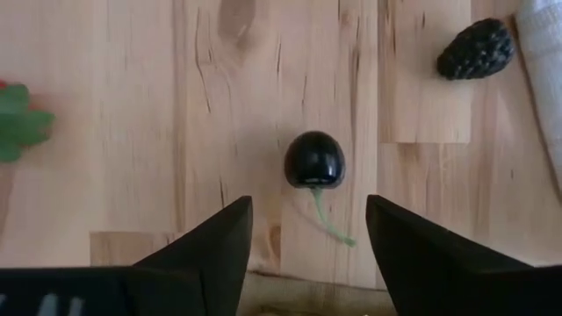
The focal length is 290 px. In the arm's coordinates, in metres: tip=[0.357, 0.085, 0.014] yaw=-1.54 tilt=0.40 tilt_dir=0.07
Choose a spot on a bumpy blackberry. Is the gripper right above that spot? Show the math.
Bumpy blackberry: pixel (475, 49)
Spot straight below the gripper: (310, 200)
Gap right in the image ≈ 0.066 m
Gap up in the image ≈ 0.063 m
Image right, in the arm's axes = (cos(yaw), sin(yaw)) = (cos(-1.54), sin(-1.54)) = (0.031, -1.000)
Image up, in the arm's axes = (-sin(yaw), cos(yaw)) = (1.000, 0.031)
Move = gap right * image right + gap up * image up = 0.066 * (0.031, -1.000) + 0.063 * (1.000, 0.031) = (0.065, -0.064) m
Goal = tip + move = (0.357, 0.085) + (0.065, -0.064) = (0.422, 0.021) m
Distance to move = sqrt(0.065^2 + (-0.064)^2) = 0.091 m
Lined up (within 0.02 m)? 0.091 >= 0.02, so no
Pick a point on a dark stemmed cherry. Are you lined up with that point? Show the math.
Dark stemmed cherry: pixel (313, 160)
Spot straight below the gripper: (310, 200)
Gap right in the image ≈ 0.001 m
Gap up in the image ≈ 0.018 m
Image right, in the arm's axes = (cos(yaw), sin(yaw)) = (cos(-1.54), sin(-1.54)) = (0.031, -1.000)
Image up, in the arm's axes = (-sin(yaw), cos(yaw)) = (1.000, 0.031)
Move = gap right * image right + gap up * image up = 0.001 * (0.031, -1.000) + 0.018 * (1.000, 0.031) = (0.018, 0.000) m
Goal = tip + move = (0.357, 0.085) + (0.018, 0.000) = (0.375, 0.085) m
Distance to move = sqrt(0.018^2 + 0.000^2) = 0.018 m
Lined up (within 0.02 m)? 0.018 < 0.02, so yes
